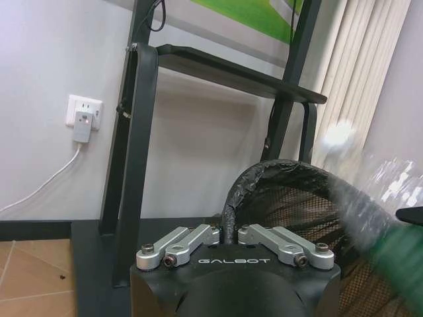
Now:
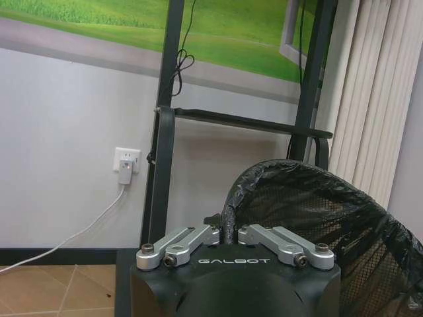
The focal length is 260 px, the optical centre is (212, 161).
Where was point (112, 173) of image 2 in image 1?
[64, 127]
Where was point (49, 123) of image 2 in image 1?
out of view
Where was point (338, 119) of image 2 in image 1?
[323, 86]
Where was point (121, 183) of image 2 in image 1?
[76, 141]
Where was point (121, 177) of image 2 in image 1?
[76, 134]
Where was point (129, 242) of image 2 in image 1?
[86, 213]
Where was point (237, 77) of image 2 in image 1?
[222, 26]
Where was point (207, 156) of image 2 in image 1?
[182, 115]
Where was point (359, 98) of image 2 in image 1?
[345, 66]
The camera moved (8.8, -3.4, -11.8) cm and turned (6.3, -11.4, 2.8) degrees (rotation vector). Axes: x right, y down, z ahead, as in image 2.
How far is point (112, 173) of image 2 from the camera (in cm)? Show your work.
Same point in image 1: (64, 127)
Lens distortion: small
Corrected for the turn = (64, 127) rotated by (-6.3, 11.4, -2.8) degrees = (126, 163)
Shift in x = 126 - 112 = 14 px
Pixels from centre = 126 - 212 = -86 px
Depth = (focal length * move right - pixels from centre * move ahead) / shift = (260 * 8.8 - (-86) * (-11.8)) / 14 = (2288 - 1014.8) / 14 = 1273.2 / 14 = 90.9 cm
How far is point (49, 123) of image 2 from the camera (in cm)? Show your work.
Same point in image 1: out of view, so can't triangulate
Depth by eye: about 81.8 cm
